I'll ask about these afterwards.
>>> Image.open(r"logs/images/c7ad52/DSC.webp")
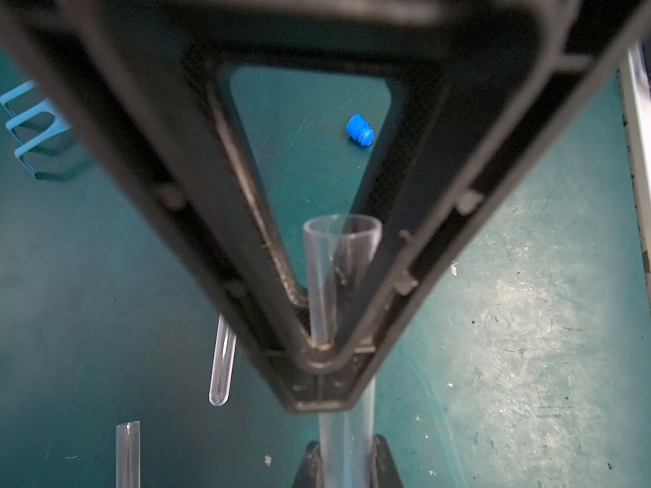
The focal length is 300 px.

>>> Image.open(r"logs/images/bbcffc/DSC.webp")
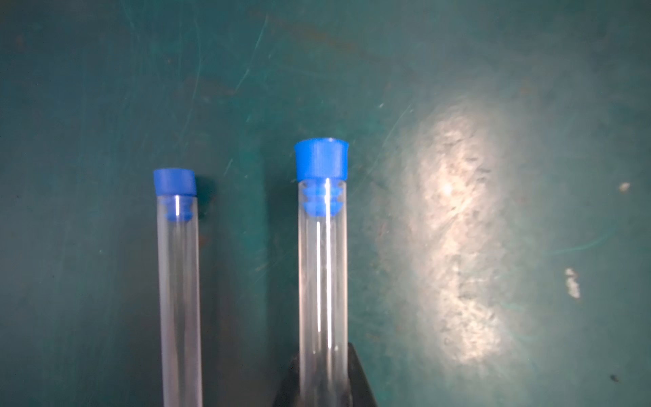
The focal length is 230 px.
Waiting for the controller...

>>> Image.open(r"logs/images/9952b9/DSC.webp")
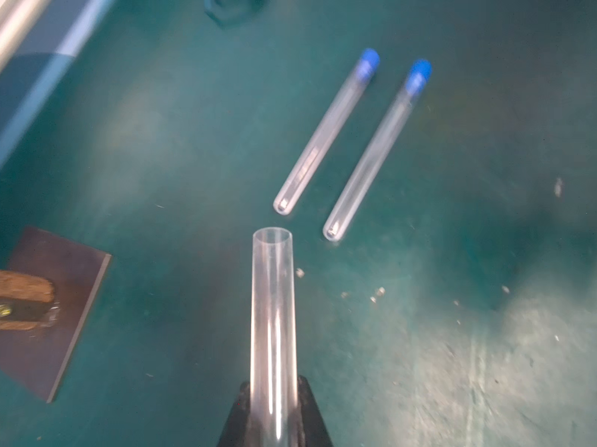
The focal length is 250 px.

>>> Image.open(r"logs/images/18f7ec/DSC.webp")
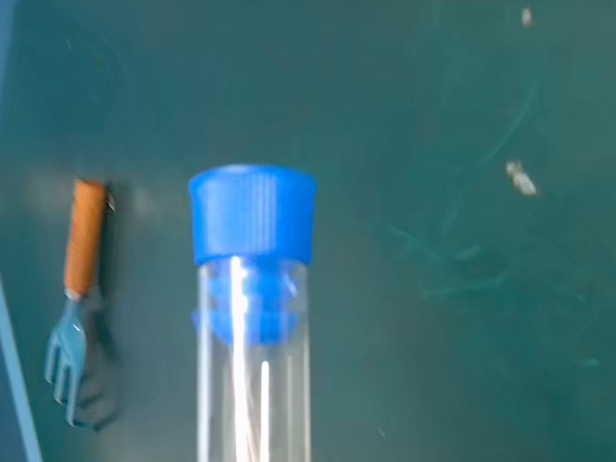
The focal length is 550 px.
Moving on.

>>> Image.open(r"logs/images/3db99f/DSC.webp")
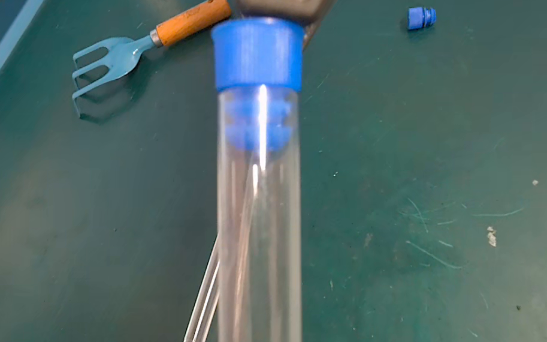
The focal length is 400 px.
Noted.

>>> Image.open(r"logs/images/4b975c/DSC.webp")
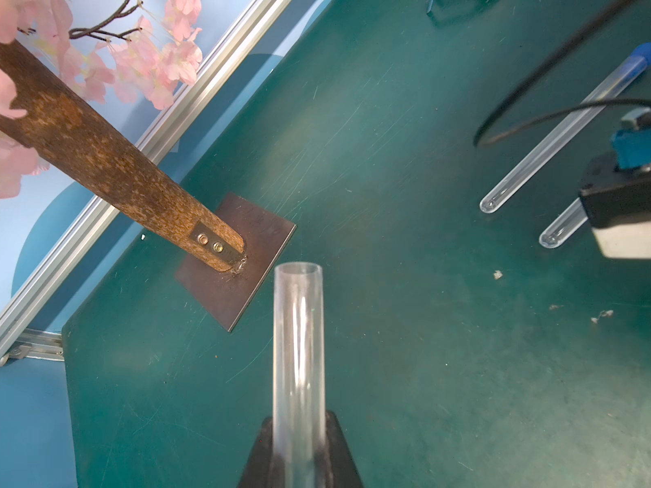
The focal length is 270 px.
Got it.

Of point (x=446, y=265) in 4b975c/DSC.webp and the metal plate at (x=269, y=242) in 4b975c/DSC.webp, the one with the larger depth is the metal plate at (x=269, y=242) in 4b975c/DSC.webp.
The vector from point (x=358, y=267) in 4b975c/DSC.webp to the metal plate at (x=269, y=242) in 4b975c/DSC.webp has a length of 11 centimetres.
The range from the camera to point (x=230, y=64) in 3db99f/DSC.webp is 7 centimetres.
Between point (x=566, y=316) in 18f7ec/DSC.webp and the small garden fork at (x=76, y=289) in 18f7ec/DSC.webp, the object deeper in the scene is the small garden fork at (x=76, y=289) in 18f7ec/DSC.webp.
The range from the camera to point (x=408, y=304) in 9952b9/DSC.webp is 19 centimetres.
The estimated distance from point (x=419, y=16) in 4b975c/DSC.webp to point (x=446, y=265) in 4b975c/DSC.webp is 31 centimetres.
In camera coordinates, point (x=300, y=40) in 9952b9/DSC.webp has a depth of 28 centimetres.
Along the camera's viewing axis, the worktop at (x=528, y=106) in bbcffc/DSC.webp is 10 centimetres out.
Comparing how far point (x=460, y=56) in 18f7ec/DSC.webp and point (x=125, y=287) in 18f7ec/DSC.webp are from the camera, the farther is point (x=125, y=287) in 18f7ec/DSC.webp.
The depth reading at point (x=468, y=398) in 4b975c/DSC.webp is 20 centimetres.
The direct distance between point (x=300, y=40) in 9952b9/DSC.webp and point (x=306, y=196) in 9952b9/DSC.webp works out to 17 centimetres.
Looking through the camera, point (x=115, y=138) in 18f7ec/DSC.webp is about 40 centimetres away.
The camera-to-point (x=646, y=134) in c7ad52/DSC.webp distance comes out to 22 centimetres.
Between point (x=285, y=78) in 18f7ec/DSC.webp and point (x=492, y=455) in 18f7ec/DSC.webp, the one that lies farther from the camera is point (x=285, y=78) in 18f7ec/DSC.webp.
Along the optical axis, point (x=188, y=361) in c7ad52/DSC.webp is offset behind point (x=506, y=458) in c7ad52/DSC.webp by 6 centimetres.
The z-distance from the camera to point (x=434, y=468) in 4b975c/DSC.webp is 19 centimetres.
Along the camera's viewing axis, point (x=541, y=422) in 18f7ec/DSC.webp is 17 centimetres out.
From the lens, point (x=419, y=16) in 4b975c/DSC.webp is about 38 centimetres away.
